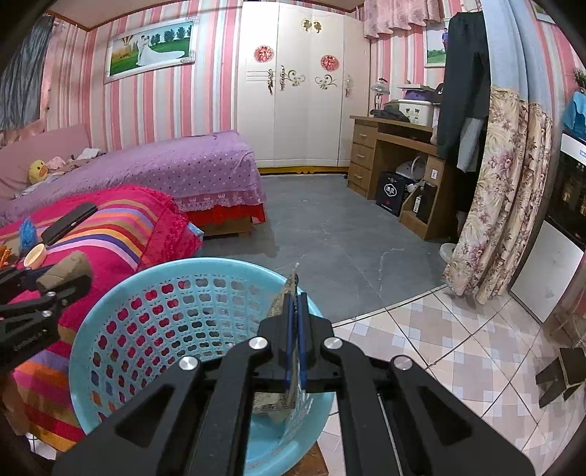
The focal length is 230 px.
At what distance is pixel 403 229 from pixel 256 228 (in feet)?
3.328

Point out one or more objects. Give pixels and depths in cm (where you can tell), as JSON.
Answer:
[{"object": "blanket", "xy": [120, 234], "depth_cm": 31.2}, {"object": "basket", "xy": [109, 329], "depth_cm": 17.4}, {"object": "roll", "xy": [67, 273]}, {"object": "wrapper", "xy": [288, 289]}]

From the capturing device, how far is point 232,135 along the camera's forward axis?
1.785 m

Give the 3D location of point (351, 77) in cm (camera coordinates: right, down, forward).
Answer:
(69.8, -196.2, 212.6)

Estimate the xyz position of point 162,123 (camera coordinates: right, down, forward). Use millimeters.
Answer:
(-1713, -1527, 2294)

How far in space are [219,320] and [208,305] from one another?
29mm

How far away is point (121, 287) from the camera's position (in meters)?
0.198

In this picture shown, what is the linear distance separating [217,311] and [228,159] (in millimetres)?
888

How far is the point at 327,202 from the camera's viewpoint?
1.831 metres

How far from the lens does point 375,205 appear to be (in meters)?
1.822

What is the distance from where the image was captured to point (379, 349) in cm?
68.6

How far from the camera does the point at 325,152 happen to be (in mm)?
2545

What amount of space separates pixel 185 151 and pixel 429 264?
1.545 m

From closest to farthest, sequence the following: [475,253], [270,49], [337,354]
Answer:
1. [337,354]
2. [475,253]
3. [270,49]

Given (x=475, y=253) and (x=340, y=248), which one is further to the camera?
(x=340, y=248)

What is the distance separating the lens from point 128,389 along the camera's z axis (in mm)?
168

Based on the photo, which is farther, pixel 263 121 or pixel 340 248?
pixel 263 121

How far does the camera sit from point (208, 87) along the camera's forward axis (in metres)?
2.257
